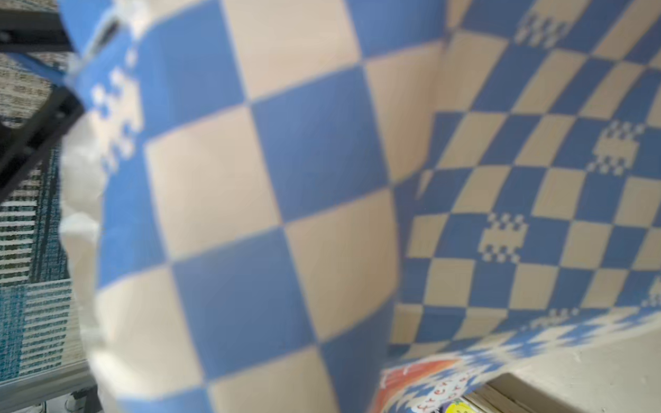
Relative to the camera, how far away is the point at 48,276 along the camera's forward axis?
546 millimetres

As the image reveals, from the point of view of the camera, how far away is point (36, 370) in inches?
23.44

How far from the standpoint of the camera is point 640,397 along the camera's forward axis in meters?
0.274

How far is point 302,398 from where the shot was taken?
0.055 meters

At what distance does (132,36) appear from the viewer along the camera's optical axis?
0.137 feet

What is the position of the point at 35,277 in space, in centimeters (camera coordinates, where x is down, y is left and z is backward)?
(10.3, 45.8, -53.1)

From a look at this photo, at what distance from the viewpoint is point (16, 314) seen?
0.534m

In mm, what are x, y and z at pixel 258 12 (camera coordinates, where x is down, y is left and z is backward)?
(-21, 9, -41)

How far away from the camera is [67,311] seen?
1.942ft

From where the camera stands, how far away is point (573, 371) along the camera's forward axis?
300 mm

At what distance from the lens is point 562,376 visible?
0.305 metres

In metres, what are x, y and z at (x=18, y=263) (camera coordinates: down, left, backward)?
(0.079, 0.463, -0.507)
